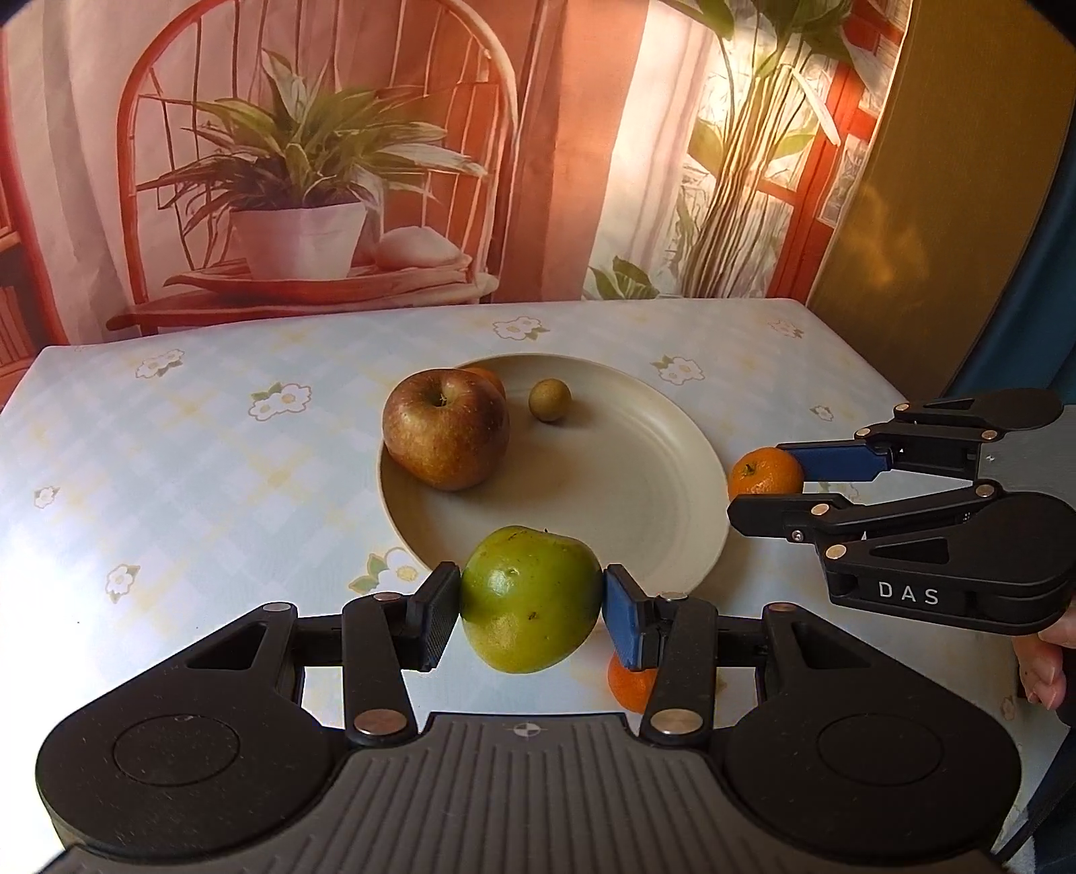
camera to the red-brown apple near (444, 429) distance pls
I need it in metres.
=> ~0.239 metres
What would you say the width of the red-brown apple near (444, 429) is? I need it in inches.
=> ~2.5 inches
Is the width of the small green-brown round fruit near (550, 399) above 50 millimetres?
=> No
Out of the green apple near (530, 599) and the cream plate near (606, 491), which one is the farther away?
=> The cream plate
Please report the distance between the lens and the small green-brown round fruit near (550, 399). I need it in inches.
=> ~12.4 inches
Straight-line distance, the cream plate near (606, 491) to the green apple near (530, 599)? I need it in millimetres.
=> ~167 millimetres
